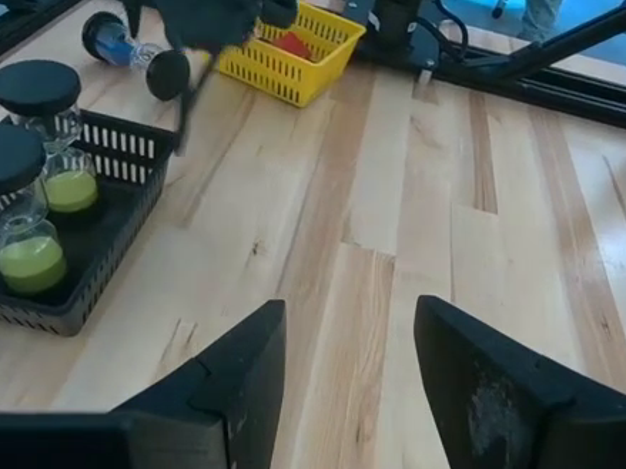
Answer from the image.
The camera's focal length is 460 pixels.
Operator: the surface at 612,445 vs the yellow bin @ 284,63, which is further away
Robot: The yellow bin @ 284,63.
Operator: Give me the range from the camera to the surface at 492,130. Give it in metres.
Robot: 0.50 m.
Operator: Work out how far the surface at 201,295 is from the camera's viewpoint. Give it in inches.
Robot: 12 in.
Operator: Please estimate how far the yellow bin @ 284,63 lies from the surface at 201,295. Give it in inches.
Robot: 10 in.
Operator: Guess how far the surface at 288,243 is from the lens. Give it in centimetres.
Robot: 34 cm.
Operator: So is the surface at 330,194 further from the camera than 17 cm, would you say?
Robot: Yes.
